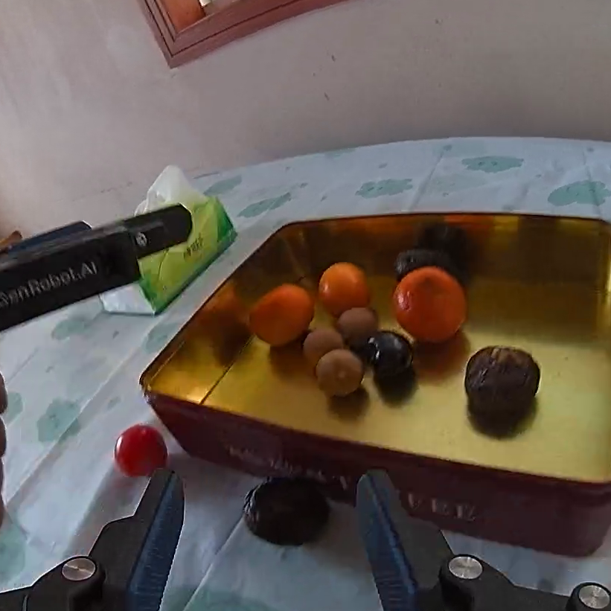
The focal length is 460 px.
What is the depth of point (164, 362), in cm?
25.7
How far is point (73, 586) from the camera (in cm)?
7.1
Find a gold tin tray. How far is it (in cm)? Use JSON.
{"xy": [598, 333], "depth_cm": 20.7}
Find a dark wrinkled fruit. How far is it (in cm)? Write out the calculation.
Location: (286, 509)
Edge pixels: (244, 505), (329, 516)
Span in pixels = √((329 − 244)² + (516 − 505)²) = 86 px
True span ≈ 3.7 cm
Distance from the camera = focal length × true span / span in pixels = 460 × 3.7 / 86 = 19.8 cm
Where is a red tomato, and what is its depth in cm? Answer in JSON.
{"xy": [141, 450], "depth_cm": 24.7}
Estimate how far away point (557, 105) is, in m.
0.45
